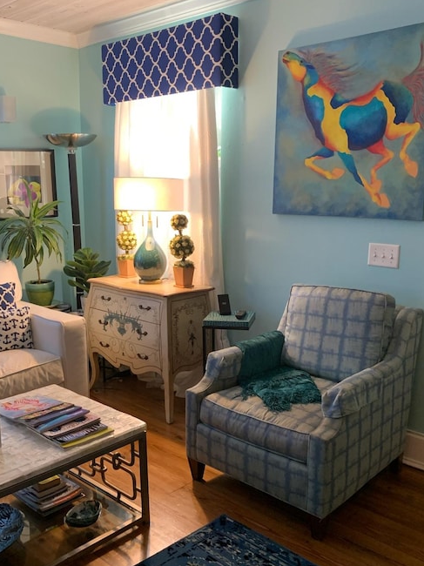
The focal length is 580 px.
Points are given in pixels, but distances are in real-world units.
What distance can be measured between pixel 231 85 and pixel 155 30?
83cm

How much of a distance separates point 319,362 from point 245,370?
1.15ft

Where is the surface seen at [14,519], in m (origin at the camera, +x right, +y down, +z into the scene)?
(-0.74, 0.89, 2.16)

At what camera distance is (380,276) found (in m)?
2.90

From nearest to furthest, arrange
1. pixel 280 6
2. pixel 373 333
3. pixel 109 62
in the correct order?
pixel 373 333, pixel 280 6, pixel 109 62

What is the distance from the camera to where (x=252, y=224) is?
3.45 m

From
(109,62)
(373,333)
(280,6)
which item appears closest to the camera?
(373,333)

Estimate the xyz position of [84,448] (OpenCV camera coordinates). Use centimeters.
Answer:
(-47, 61, 213)

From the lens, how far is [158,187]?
3.43 metres

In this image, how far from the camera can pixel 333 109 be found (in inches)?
116

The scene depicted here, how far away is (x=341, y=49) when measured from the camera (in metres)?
2.87

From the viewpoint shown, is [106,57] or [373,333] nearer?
[373,333]

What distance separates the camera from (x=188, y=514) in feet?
8.11

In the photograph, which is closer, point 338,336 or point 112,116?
point 338,336

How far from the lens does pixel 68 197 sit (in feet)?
14.6

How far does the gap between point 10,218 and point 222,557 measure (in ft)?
9.21

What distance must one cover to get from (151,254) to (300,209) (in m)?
0.97

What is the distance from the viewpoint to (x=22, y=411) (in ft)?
7.81

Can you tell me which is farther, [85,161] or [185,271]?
[85,161]

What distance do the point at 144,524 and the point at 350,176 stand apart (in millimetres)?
1888

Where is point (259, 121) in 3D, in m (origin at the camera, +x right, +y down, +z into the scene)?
(0.27, -0.92, 3.34)

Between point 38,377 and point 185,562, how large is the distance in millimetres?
1362

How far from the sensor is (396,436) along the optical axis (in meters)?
2.67
